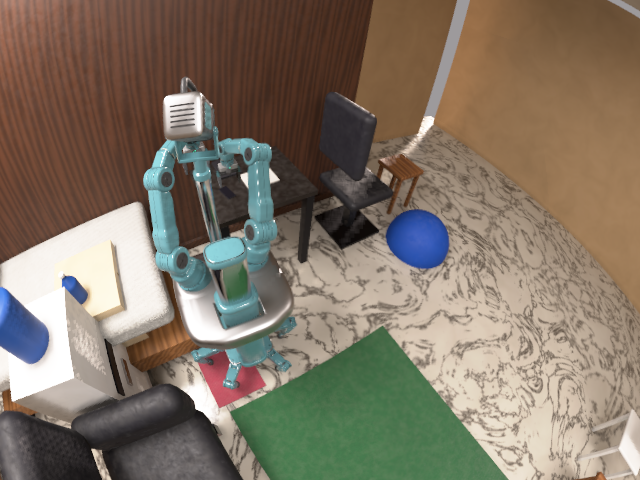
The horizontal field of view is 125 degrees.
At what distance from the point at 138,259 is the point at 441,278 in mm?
2383

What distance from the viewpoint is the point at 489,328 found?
215.8 centimetres

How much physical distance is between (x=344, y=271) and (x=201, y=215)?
1.269 metres

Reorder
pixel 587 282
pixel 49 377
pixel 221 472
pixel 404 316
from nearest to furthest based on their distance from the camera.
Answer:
pixel 49 377
pixel 221 472
pixel 404 316
pixel 587 282

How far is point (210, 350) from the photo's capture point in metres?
1.615

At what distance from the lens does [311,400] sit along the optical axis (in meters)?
1.683

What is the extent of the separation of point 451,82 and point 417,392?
182.10 inches

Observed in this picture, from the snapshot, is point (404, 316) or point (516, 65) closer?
point (404, 316)

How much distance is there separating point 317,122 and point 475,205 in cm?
226.1

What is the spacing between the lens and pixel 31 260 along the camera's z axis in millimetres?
1328

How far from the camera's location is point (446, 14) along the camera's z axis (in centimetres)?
281.5

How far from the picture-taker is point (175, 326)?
5.310 feet

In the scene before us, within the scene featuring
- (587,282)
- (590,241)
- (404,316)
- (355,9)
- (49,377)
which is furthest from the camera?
(590,241)

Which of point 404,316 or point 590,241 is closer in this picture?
point 404,316

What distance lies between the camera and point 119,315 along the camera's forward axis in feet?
4.080

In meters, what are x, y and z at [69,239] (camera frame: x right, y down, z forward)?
(-1.720, -0.003, 1.497)

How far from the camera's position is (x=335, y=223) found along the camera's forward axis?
8.756ft

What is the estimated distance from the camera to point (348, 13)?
1.652 m

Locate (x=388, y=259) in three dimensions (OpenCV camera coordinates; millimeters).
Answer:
(610, 174, 2557)

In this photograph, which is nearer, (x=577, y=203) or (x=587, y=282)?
(x=587, y=282)

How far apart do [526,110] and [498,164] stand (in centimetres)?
103.1

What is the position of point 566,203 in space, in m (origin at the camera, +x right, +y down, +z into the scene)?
(3.572, -0.529, 3.171)

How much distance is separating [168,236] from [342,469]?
1.617 metres
